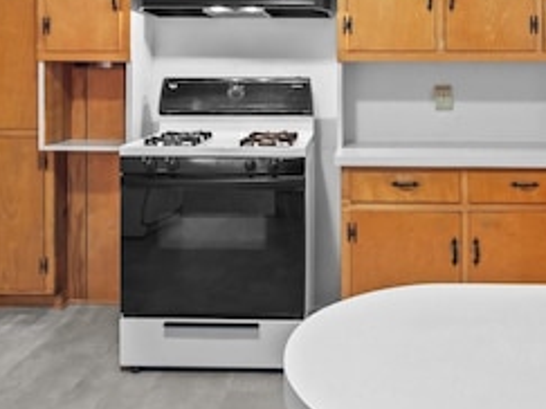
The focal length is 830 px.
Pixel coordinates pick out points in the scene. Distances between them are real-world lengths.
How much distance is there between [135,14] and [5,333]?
63.9 inches

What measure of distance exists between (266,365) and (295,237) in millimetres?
542

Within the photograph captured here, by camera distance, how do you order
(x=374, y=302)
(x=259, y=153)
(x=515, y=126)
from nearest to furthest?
(x=374, y=302) → (x=259, y=153) → (x=515, y=126)

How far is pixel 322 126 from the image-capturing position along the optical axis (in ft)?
13.5

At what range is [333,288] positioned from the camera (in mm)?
4200

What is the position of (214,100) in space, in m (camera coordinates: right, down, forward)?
(-0.29, -0.52, 4.08)

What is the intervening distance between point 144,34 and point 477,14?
1598 millimetres

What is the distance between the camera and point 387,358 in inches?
36.5

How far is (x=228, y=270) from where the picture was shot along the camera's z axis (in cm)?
351

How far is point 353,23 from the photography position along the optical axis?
376cm

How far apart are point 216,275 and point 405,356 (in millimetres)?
2612

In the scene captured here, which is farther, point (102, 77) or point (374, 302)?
point (102, 77)

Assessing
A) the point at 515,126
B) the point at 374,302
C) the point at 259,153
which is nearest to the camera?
the point at 374,302

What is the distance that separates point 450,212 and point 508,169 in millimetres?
309

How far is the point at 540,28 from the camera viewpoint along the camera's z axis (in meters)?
3.67

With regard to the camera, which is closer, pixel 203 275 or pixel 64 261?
pixel 203 275

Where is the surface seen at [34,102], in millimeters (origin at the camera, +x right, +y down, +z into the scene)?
(-1208, -527, 4259)

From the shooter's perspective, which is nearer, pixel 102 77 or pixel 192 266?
pixel 192 266

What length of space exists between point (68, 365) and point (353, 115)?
1770 mm

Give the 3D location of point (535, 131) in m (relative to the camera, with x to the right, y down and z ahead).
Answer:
(1.32, -0.37, 4.05)

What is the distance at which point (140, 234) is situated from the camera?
3520mm

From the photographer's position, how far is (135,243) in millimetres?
3528

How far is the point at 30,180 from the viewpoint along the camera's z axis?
4.31 metres
